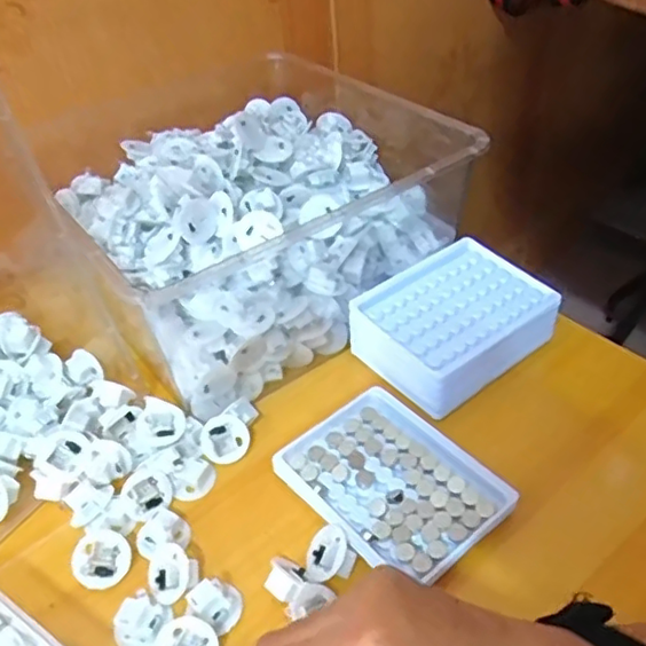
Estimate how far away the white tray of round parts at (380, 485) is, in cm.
43.0
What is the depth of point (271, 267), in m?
0.528
